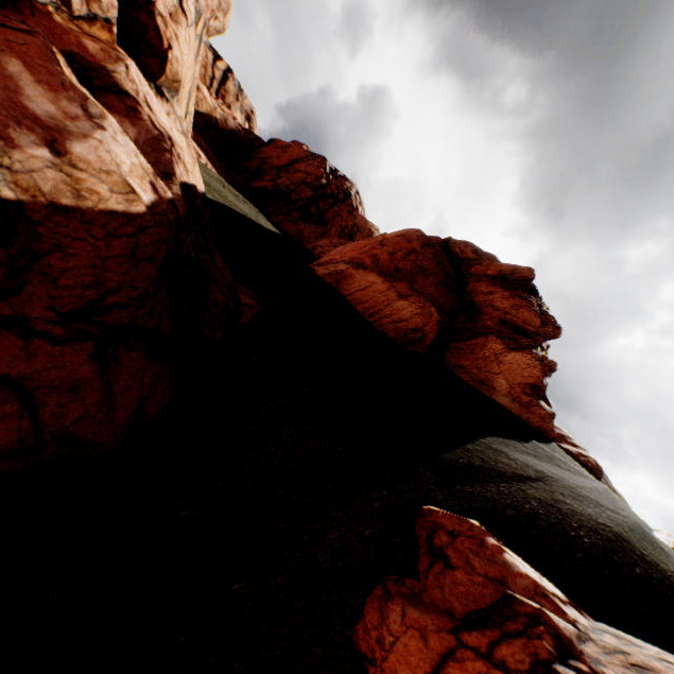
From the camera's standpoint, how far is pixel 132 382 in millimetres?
5950

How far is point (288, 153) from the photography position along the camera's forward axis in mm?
34930

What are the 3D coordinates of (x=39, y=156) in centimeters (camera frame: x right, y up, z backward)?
(-433, 264, -495)

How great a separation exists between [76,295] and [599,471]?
16.6 m

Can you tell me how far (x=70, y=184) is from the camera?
530cm

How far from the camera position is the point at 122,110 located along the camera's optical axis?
7.79 metres

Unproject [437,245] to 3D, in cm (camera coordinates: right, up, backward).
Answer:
(559, 508, -1880)

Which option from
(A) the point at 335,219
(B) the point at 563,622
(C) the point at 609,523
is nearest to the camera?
(B) the point at 563,622

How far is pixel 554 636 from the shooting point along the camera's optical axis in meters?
3.85

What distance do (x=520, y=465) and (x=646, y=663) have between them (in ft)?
15.1

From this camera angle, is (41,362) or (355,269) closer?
(41,362)

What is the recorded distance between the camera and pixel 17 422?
4345 mm

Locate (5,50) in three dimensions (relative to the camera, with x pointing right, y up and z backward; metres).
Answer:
(-5.62, 4.87, -5.76)

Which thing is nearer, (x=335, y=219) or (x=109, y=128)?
(x=109, y=128)

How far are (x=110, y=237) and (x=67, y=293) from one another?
121 centimetres

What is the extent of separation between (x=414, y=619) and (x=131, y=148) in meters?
9.07

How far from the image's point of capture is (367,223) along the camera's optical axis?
3397 cm

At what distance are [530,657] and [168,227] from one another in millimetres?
8609

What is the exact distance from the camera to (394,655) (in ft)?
12.8

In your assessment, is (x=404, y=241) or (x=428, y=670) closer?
(x=428, y=670)

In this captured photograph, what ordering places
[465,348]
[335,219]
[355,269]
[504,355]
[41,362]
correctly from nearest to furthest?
1. [41,362]
2. [504,355]
3. [465,348]
4. [355,269]
5. [335,219]

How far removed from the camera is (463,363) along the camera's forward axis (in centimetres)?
1461

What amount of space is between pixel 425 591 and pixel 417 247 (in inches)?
583
